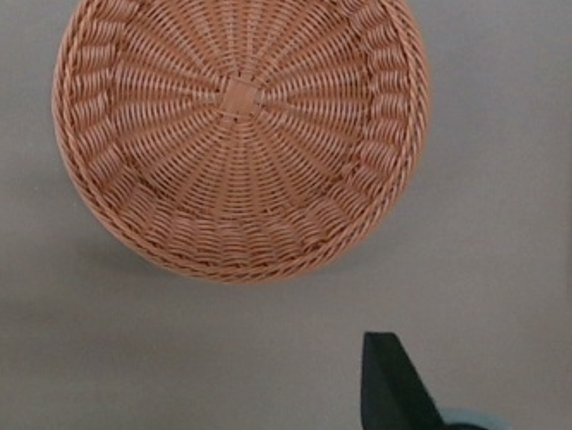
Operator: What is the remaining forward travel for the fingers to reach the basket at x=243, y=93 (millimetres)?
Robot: The basket at x=243, y=93 is 400 millimetres ahead.
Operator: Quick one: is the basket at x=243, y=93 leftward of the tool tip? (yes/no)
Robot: No.
